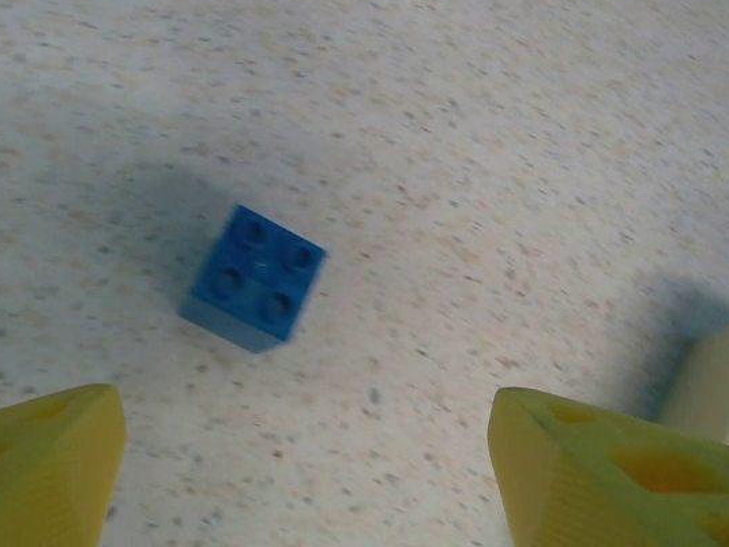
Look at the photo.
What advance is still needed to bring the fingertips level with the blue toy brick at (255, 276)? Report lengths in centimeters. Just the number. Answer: 6
